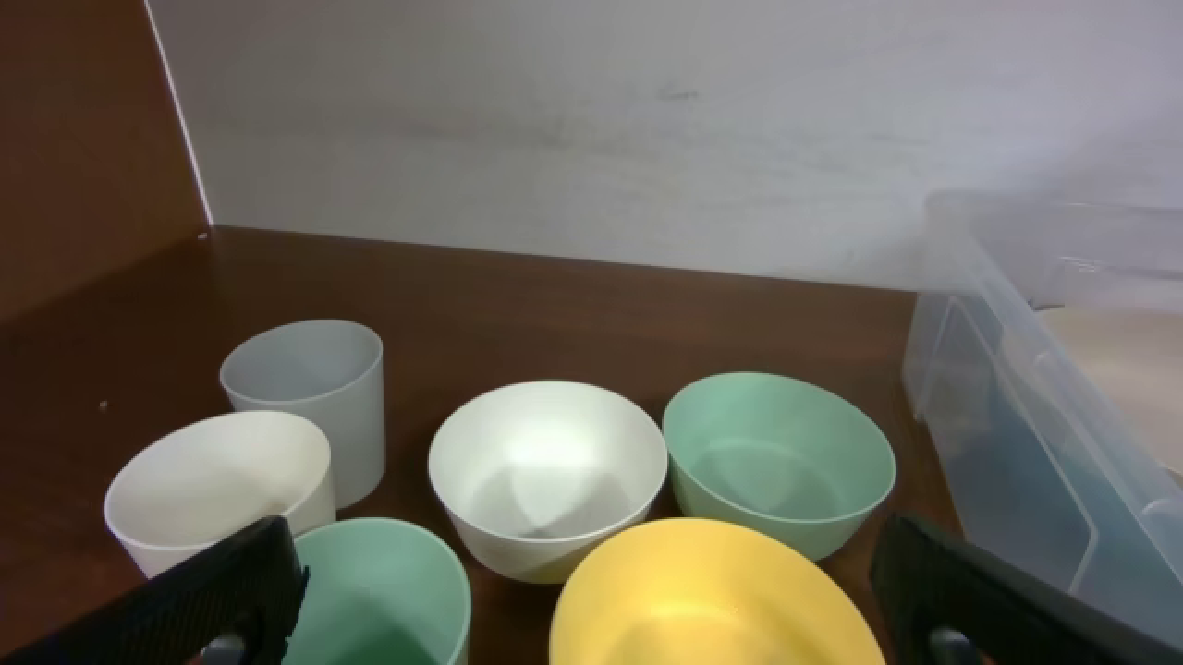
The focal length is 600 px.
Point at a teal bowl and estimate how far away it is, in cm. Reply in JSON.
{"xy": [782, 459], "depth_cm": 36.7}
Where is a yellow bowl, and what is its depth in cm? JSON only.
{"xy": [692, 592], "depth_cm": 26.6}
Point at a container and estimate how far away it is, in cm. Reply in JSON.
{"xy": [548, 462], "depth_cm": 35.3}
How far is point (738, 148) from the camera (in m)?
0.560
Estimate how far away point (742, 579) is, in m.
0.259
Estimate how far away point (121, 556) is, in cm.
29.2
